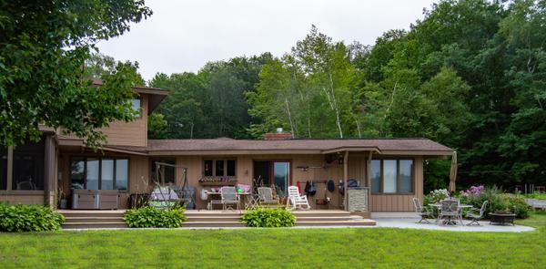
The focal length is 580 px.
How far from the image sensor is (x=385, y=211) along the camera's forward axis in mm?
19438

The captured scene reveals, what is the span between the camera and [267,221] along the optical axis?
15.1 meters

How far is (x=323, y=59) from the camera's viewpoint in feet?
117

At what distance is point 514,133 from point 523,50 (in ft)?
15.5

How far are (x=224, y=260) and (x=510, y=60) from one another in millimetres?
28356

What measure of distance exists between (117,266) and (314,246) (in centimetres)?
398

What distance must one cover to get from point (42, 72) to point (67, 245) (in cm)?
464

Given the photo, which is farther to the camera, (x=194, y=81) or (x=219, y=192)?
(x=194, y=81)

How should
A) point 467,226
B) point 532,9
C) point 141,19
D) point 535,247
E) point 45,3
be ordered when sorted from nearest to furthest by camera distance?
point 45,3 < point 141,19 < point 535,247 < point 467,226 < point 532,9

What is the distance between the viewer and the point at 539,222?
1714 cm

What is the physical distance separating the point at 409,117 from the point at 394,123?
0.86 m

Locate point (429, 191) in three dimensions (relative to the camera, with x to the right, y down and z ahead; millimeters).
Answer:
(8522, 3131, 31922)

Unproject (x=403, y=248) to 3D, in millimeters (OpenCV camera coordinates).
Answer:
(2656, 2314, 11891)

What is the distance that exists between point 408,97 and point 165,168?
1674 cm

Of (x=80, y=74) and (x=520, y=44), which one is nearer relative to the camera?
(x=80, y=74)

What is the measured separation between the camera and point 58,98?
8367 mm

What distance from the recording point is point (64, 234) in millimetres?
12555

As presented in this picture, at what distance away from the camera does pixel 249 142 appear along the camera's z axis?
67.8 feet

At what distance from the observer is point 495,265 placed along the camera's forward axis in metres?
10.7

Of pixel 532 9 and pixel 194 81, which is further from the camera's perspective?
pixel 194 81

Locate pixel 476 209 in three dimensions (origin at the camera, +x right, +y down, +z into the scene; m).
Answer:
(5.85, 2.15, 16.81)

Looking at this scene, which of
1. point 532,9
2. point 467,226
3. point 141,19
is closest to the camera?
point 141,19

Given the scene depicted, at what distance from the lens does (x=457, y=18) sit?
39.0 meters
